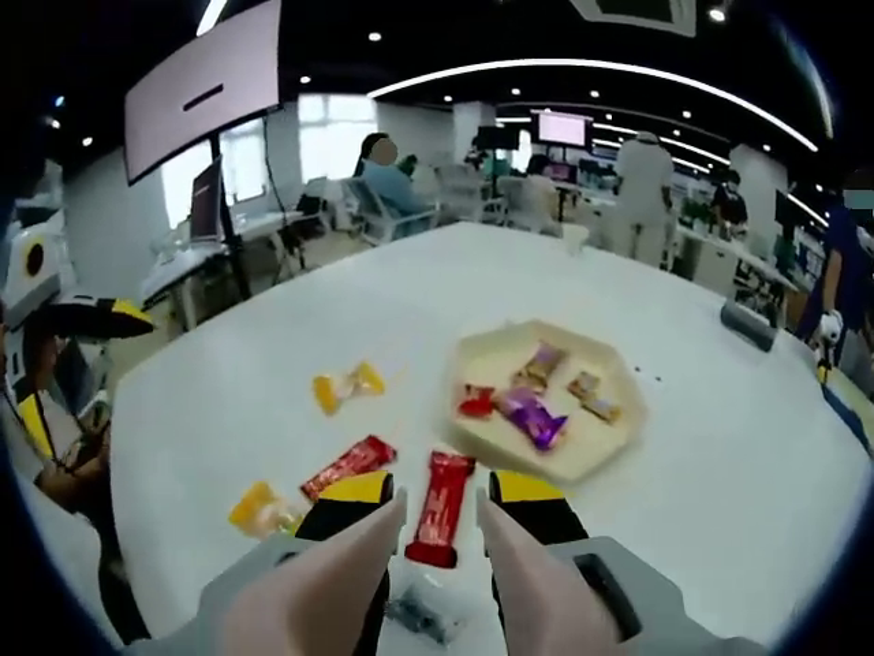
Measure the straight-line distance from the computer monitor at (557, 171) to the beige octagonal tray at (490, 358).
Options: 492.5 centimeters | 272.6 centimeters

272.6 centimeters

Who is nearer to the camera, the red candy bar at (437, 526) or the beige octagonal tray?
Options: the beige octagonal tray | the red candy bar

the red candy bar

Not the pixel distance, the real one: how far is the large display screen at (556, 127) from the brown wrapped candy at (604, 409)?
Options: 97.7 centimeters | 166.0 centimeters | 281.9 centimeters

281.9 centimeters

